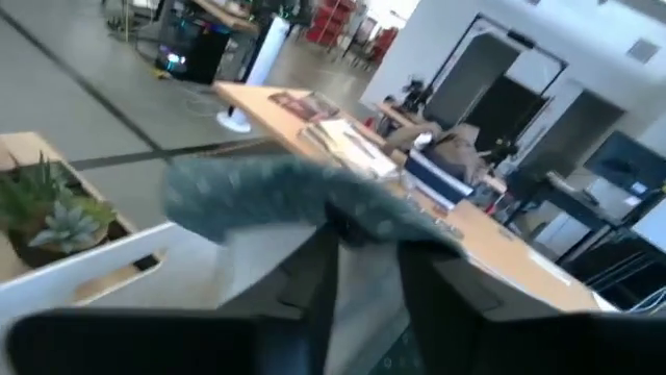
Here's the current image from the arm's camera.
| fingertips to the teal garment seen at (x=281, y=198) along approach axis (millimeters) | 19 |
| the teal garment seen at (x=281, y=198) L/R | left |
